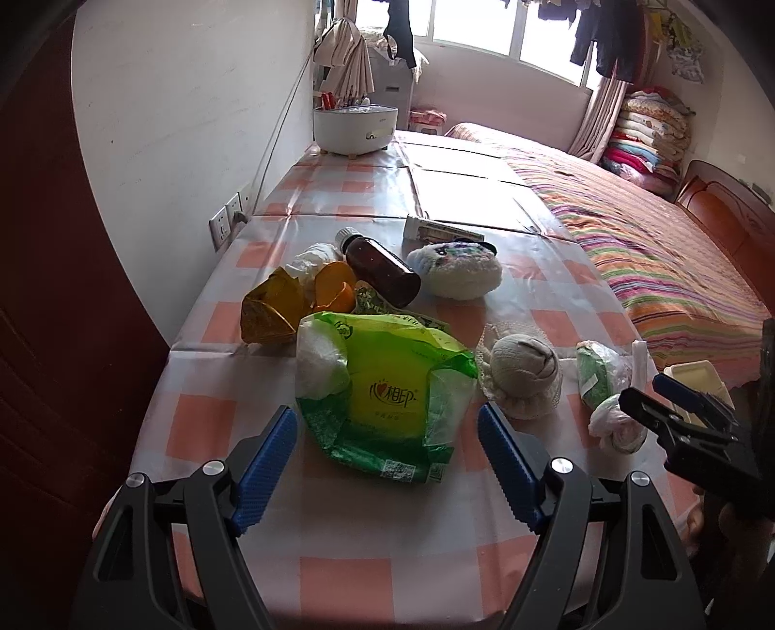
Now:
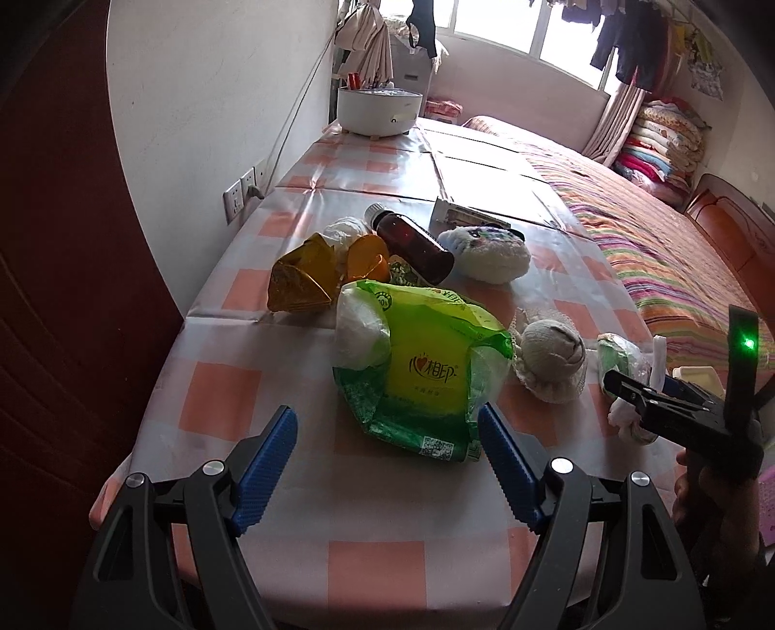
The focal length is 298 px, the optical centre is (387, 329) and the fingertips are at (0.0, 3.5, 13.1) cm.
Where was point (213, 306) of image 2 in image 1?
[194, 340]
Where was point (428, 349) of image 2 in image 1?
[388, 374]
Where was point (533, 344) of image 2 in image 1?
[500, 361]
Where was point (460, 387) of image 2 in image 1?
[420, 411]
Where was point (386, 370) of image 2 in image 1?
[348, 397]
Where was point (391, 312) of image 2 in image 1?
[352, 340]
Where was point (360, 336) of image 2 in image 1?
[317, 367]
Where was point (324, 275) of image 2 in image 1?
[291, 305]
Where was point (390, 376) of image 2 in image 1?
[352, 402]
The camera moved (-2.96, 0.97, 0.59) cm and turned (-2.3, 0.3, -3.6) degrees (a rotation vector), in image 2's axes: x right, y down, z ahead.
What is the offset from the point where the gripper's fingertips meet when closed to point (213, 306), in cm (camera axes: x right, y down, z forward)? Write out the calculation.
Match in image 1: (194, 340)
Lens distortion: too large to triangulate
Depth ≈ 23.1 cm
Right of the camera ≈ -15.4 cm
Down from the camera ≈ -2.0 cm
From the fingertips = (right, down, depth) - fingertips = (-15.4, -2.0, 23.1) - (0.0, 3.5, 13.1) = (-15.4, -5.5, 10.0) cm
Between the fingers? no
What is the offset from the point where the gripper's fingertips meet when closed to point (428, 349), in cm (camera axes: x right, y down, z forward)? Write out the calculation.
Match in image 1: (388, 374)
Lens distortion: small
Corrected for the turn = (388, 374) rotated by (2.3, -0.3, 3.6) degrees = (384, 362)
Disparity in x = 384 - 428 = -44 px
Pixels from centre = 384 - 387 = -3 px
Depth = (focal length * move right - pixels from centre * move ahead) / disparity = (298 * (-2.96) - (-3) * 0.59) / (-44) = (-882.08 - (-1.77)) / (-44) = -880.31 / (-44) = 20.0 cm
Right of the camera = (x - centre x) * depth / focal length = (428 - 387) * 20.0 / 298 = 2.8 cm
Down from the camera = (y - centre y) * depth / focal length = (349 - 329) * 20.0 / 298 = 1.3 cm
From the fingertips = (right, down, depth) - fingertips = (2.8, 1.3, 20.0) - (0.0, 3.5, 13.1) = (2.8, -2.2, 6.9) cm
Between the fingers? no
